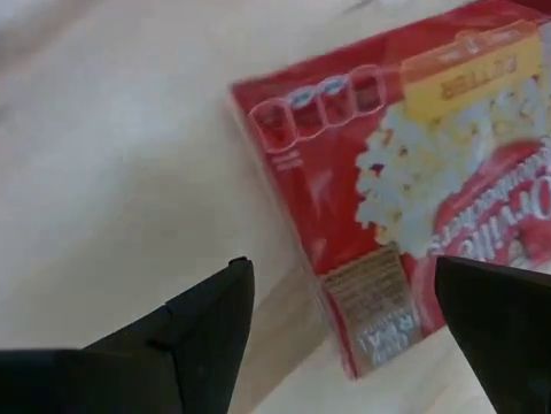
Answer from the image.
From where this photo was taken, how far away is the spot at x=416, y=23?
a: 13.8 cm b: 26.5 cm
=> a: 13.8 cm
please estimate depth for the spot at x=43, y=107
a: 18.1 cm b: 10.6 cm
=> b: 10.6 cm
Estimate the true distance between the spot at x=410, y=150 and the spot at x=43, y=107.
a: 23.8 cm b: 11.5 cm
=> b: 11.5 cm
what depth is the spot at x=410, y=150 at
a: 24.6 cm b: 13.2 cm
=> b: 13.2 cm
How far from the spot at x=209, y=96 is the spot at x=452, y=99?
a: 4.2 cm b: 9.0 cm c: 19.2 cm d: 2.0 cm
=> b: 9.0 cm
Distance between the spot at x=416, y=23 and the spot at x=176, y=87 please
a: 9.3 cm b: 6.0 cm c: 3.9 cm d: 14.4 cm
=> a: 9.3 cm
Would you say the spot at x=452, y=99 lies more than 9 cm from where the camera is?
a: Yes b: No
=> a: Yes
